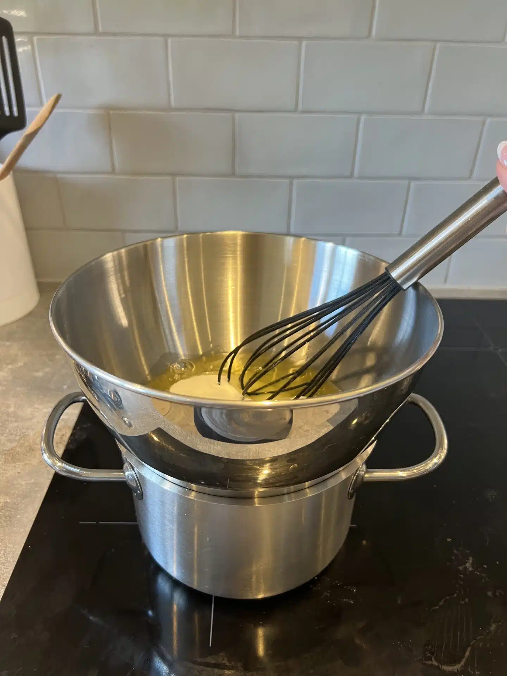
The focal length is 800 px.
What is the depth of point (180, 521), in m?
0.526
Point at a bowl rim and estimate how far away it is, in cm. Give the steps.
Location: (243, 404)
Opposite edges: (51, 330), (432, 355)
Span in pixels = √((432 − 51)² + (355 − 330)²) = 382 px
Real span ≈ 21.2 cm
Distance from the camera = focal length × real span / span in pixels = 800 × 21.2 / 382 = 44.4 cm
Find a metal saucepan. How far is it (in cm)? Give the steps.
Location: (244, 524)
Opposite edges: (58, 470), (443, 457)
Span in pixels = √((443 − 58)² + (470 − 457)²) = 385 px
Real span ≈ 25.6 cm
Distance from the camera = focal length × real span / span in pixels = 800 × 25.6 / 385 = 53.2 cm
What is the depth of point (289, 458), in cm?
47.7
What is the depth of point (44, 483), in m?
0.620
